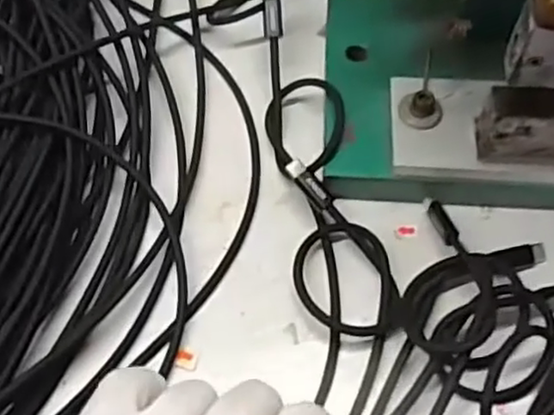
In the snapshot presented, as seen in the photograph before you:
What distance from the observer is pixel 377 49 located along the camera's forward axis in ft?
1.119

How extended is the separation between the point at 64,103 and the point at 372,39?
0.517ft

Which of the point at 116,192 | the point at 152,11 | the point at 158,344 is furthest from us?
the point at 152,11

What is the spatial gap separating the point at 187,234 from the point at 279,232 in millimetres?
42

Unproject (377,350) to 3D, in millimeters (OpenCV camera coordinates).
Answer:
(41, 58, 284)

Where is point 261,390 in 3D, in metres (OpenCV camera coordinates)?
(-0.006, 0.061, 0.231)

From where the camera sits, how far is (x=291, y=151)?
0.333 metres

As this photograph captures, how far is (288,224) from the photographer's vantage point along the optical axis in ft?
1.036

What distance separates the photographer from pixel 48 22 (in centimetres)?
32.9

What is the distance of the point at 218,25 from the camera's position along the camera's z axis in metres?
0.371

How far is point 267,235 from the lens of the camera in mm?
313

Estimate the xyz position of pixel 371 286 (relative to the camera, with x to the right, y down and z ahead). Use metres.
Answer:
(0.041, 0.034, 0.300)

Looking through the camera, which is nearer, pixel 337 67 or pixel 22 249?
pixel 22 249

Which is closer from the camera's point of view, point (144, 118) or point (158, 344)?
point (158, 344)

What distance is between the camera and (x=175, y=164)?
32.8cm

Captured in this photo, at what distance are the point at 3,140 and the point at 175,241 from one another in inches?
3.73

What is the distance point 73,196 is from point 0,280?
49 mm

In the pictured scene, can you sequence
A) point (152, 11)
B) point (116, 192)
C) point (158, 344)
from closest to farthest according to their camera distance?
point (158, 344), point (116, 192), point (152, 11)

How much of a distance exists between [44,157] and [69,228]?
3.6 centimetres

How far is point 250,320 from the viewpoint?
29.5 centimetres

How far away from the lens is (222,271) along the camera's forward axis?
0.304 metres

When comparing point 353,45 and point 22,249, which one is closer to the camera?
point 22,249

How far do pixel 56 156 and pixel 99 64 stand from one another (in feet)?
0.184
